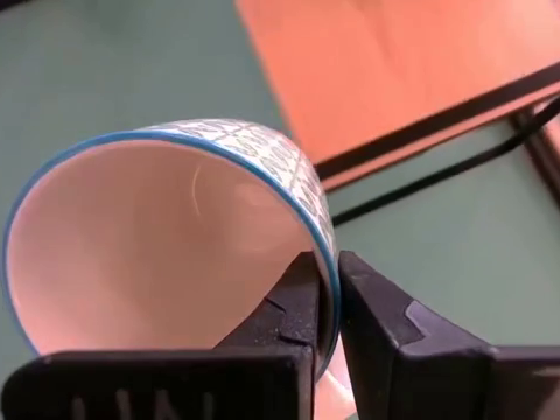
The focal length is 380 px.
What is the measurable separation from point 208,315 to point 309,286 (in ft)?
0.22

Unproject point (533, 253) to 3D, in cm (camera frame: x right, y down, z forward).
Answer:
(24.5, 4.2, 34.9)

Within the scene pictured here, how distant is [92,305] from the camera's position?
0.377 ft

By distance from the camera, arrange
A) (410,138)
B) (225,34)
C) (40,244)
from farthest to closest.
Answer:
(225,34) > (410,138) > (40,244)

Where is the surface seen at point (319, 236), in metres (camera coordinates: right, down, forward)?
(0.009, 0.006, 0.084)

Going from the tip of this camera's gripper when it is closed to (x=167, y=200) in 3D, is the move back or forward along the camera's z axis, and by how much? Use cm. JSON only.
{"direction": "forward", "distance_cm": 2.6}

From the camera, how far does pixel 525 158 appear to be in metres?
0.37

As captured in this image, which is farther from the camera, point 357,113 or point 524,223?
point 524,223

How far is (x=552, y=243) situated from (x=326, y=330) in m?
0.36

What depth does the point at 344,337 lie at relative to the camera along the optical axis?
3.53 inches

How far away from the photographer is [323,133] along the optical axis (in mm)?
252

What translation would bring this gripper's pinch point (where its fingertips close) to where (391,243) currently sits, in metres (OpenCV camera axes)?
(0.094, 0.014, 0.263)

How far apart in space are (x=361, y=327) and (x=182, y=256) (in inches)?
3.26

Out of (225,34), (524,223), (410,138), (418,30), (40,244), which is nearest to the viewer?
(40,244)

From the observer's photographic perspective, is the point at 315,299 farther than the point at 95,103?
No

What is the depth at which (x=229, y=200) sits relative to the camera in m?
0.15

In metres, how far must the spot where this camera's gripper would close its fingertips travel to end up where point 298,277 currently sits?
0.03

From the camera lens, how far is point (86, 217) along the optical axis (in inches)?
4.35

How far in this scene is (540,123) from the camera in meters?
0.35

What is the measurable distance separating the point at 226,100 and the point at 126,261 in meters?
0.33

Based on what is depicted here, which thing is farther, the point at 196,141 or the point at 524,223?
the point at 524,223

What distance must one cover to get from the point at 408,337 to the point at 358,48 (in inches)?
9.55

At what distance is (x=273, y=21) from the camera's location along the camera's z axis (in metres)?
0.28

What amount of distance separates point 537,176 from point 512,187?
27 mm

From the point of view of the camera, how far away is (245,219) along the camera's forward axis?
14.8cm

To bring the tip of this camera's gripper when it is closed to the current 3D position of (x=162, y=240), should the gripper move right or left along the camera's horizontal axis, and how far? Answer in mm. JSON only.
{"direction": "left", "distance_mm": 58}

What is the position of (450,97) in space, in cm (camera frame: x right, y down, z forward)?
(11.2, -7.4, 24.2)
